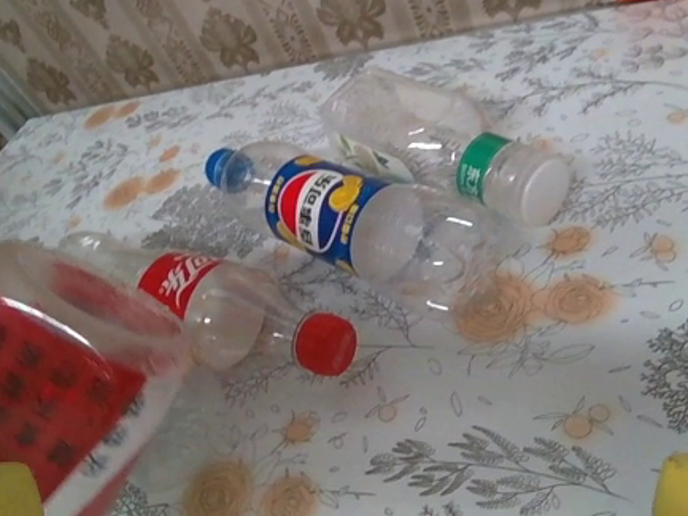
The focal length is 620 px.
<question>Please tell me the depth of the red-capped bottle located at [232, 316] as seen from the camera.</question>
<answer>33.3 cm.</answer>
<question>Now determine: the red-labelled bottle located at [10, 396] or the point located at [447, 142], which is farther from the camera?</question>
<answer>The point located at [447, 142].</answer>
<question>Give me the depth of the point at [115, 159].</question>
<answer>60.5 cm.</answer>
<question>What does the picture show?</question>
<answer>Several clear plastic bottles lie on a floral-patterned surface, with a large red-labelled container at the left edge.</answer>
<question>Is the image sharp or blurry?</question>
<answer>Blurry</answer>
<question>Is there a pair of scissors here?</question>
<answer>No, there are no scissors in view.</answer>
